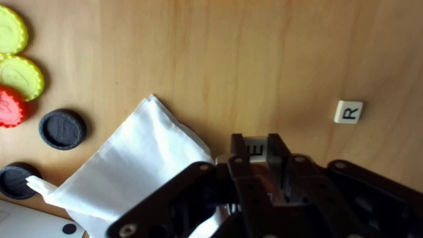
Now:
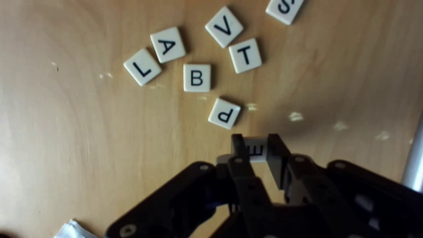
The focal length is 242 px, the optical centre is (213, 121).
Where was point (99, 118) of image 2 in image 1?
out of view
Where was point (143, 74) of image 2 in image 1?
out of view
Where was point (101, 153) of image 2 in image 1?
[195, 12]
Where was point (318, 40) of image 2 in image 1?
out of view
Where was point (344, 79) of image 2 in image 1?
out of view
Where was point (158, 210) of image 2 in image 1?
on the gripper
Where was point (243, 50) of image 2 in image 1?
out of view
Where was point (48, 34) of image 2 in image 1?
out of view
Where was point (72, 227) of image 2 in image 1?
[151, 105]
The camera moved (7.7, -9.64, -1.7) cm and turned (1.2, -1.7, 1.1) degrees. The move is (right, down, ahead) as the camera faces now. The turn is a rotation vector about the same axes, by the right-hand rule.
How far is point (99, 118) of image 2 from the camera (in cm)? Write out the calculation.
Match in image 1: out of view, so can't triangulate
Estimated depth ~ 17.8 cm
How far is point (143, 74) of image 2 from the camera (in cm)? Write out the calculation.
Match in image 1: out of view, so can't triangulate
Estimated depth ~ 16.6 cm
